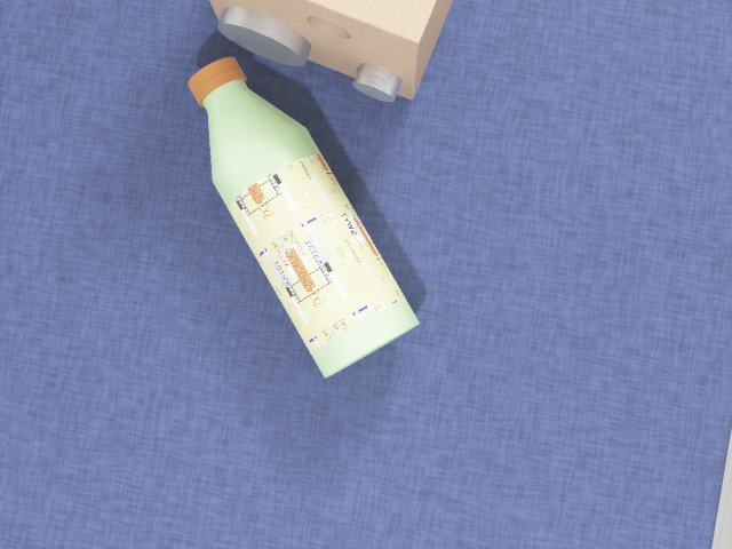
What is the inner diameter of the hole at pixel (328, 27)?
2.4 cm
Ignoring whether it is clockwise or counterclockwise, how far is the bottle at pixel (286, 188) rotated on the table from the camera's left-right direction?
60 deg
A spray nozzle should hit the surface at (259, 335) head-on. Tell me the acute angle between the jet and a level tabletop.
90 deg
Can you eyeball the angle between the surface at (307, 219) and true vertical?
81 deg
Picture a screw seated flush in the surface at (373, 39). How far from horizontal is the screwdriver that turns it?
0 deg
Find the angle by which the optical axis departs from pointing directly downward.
5 deg
